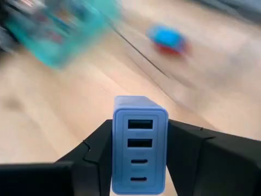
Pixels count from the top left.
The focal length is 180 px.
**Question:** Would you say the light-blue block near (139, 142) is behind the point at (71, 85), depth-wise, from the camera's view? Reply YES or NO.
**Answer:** NO.

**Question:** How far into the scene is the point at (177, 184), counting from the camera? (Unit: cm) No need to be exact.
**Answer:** 8 centimetres.

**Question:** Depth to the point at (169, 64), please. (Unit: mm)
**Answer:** 392 millimetres.

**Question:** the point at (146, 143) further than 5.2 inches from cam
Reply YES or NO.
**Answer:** NO.

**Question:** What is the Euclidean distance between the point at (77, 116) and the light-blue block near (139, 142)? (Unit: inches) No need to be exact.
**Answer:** 13 inches.

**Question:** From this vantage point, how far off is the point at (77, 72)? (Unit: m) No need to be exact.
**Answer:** 0.44 metres.

